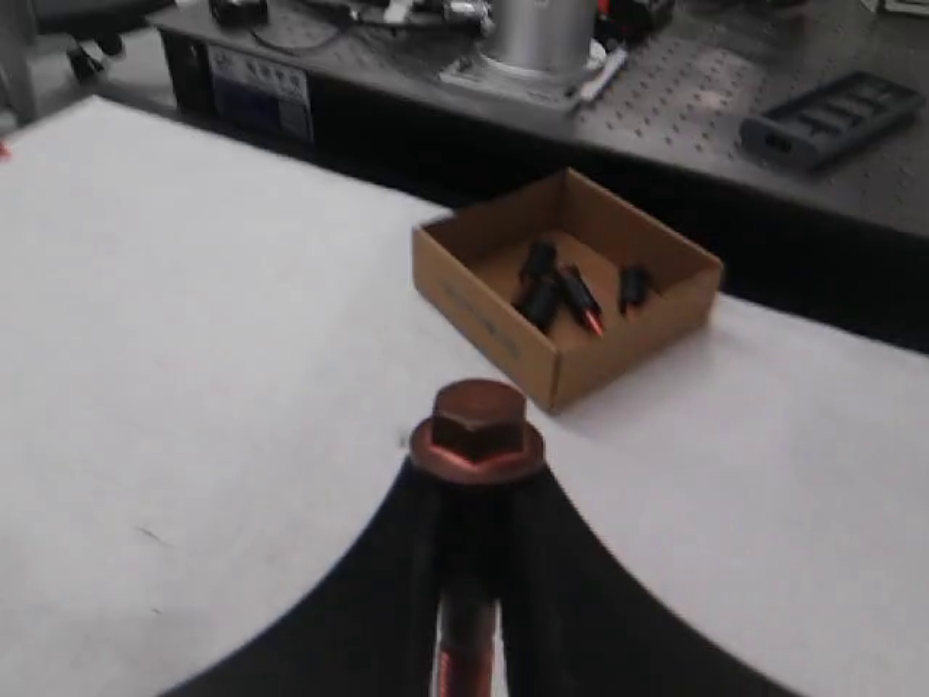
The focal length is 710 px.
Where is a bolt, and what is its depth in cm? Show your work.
Position in the image: (479, 414)
Endpoints: (431, 422), (524, 422)
Apparent span = 524 − 431 = 93 px
True span ≈ 1.4 cm
Depth = focal length × true span / apparent span = 710 × 1.4 / 93 = 10.7 cm
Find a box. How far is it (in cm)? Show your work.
Position in the image: (595, 238)
Endpoints: (490, 202), (650, 353)
Apparent span = √((650 − 490)² + (353 − 202)²) = 220 px
True span ≈ 15.7 cm
Depth = focal length × true span / apparent span = 710 × 15.7 / 220 = 50.7 cm
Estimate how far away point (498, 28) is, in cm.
61.5
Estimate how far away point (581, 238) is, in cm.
55.1
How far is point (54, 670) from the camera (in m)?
0.30
